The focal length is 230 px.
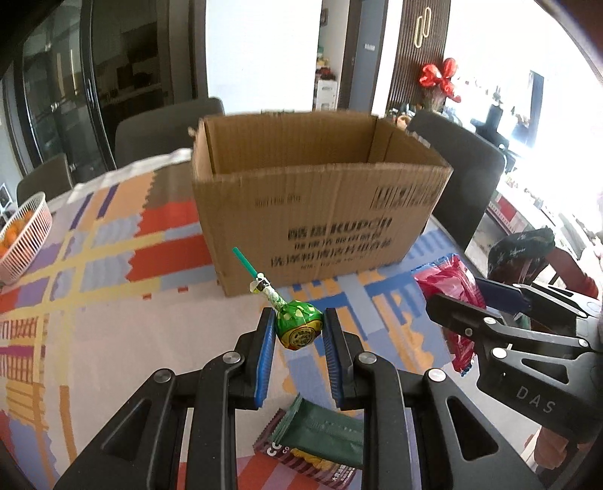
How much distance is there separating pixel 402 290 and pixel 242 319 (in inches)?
7.58

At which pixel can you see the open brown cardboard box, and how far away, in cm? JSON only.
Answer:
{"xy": [320, 203], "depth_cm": 17.2}

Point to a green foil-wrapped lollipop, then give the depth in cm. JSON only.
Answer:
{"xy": [299, 326], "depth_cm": 11.2}

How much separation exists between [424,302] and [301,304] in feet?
0.69

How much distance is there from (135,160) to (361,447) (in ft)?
2.66

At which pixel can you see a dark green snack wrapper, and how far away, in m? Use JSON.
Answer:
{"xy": [324, 434], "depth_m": 0.148}

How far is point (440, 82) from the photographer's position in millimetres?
1577

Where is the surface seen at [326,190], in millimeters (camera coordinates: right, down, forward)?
(20, -48, 163)

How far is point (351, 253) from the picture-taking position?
0.782ft

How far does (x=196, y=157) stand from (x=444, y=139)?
74.3 cm

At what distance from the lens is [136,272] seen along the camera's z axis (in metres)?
0.26

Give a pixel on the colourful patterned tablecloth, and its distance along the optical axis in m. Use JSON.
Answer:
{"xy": [113, 263], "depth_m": 0.263}

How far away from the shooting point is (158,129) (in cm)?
52.4

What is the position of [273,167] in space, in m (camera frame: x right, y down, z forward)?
(-0.033, -0.118, 0.290)

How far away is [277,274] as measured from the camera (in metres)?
0.23

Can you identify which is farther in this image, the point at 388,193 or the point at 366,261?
the point at 366,261

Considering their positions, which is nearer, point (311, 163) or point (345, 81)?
point (311, 163)

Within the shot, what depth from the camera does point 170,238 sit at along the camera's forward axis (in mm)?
302

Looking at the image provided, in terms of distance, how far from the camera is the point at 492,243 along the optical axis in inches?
57.80

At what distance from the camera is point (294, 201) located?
0.16 metres

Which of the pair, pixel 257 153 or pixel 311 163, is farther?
pixel 311 163
